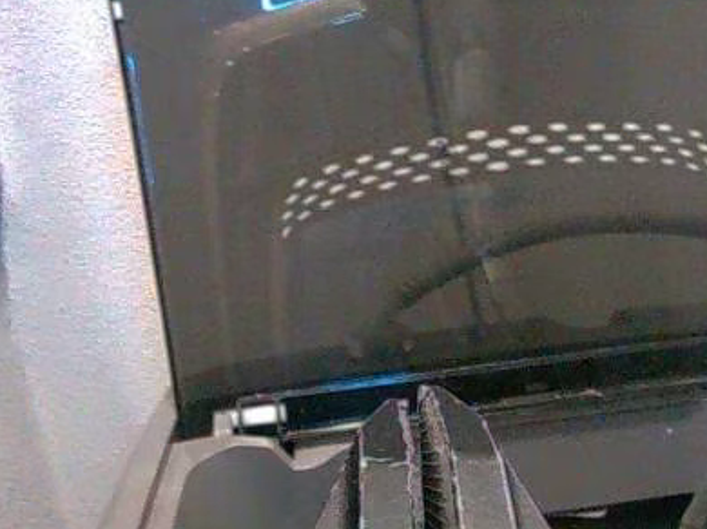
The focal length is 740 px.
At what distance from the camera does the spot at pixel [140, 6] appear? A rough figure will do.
43 centimetres.
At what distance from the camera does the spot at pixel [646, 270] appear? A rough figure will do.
49 centimetres.
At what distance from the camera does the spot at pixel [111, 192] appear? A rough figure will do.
64 centimetres.
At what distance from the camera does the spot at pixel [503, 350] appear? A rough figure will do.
49 centimetres.
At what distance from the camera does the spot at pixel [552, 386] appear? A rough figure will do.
47 centimetres.
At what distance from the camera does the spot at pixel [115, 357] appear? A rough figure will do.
66 centimetres.
